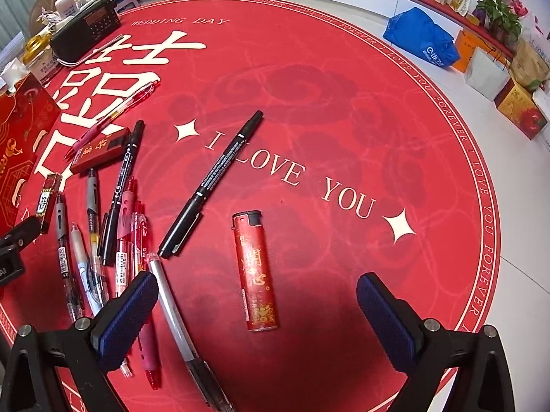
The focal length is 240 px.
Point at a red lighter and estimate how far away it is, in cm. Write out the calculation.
Location: (256, 273)
Endpoints: (238, 273), (269, 268)
Apparent size = √((269 − 238)² + (273 − 268)²) = 31 px
Physical size ≈ 1.9 cm
Distance from the camera = focal length × physical size / apparent size = 240 × 1.9 / 31 = 14.7 cm
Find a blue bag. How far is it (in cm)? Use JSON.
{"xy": [420, 36], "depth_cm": 75.2}
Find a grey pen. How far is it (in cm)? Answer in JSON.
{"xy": [183, 331], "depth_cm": 13.3}
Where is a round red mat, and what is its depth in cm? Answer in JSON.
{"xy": [331, 102], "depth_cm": 20.2}
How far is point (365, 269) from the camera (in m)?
0.145
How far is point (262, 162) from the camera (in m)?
0.182
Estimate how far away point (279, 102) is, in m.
0.206
